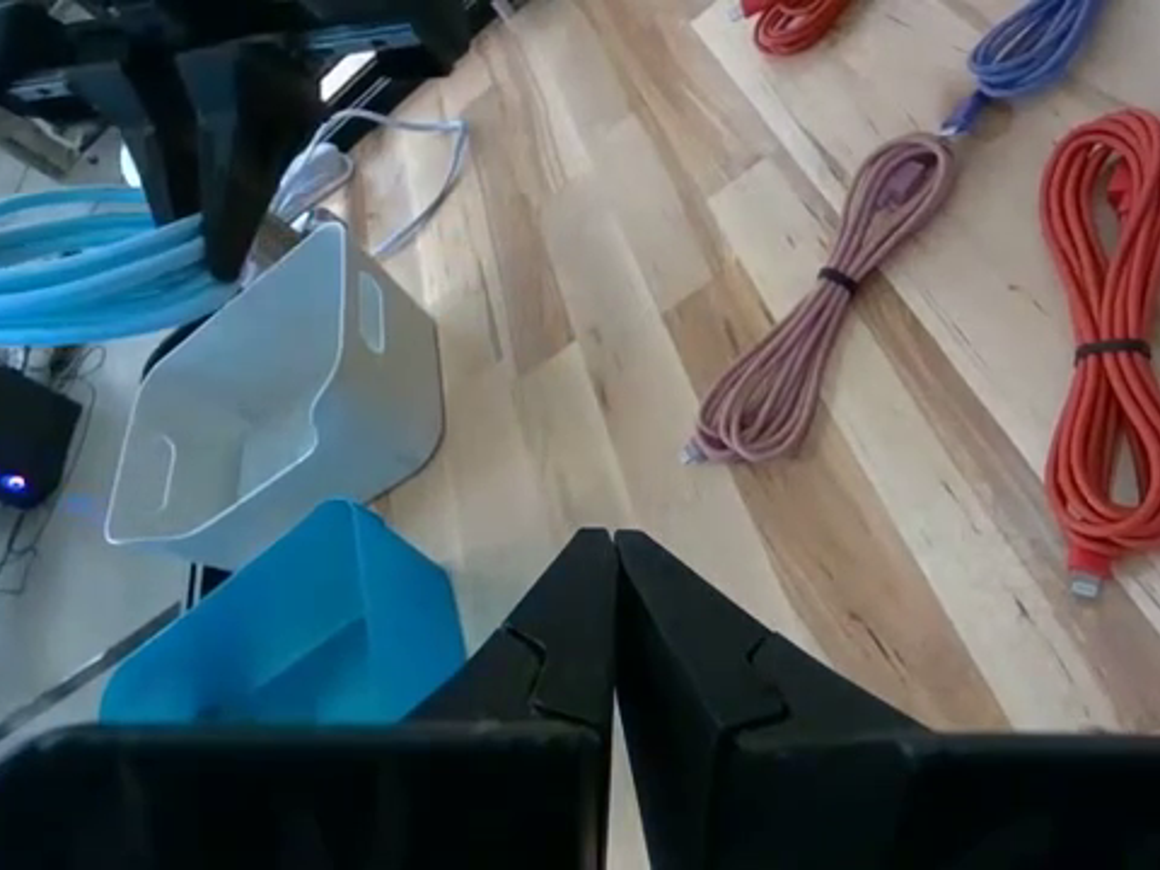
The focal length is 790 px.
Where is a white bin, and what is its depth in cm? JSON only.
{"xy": [286, 421], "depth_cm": 53.3}
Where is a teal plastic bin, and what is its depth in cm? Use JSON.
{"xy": [317, 641], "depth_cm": 41.3}
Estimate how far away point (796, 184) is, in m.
0.359
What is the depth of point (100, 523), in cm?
276.2
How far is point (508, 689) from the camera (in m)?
0.063
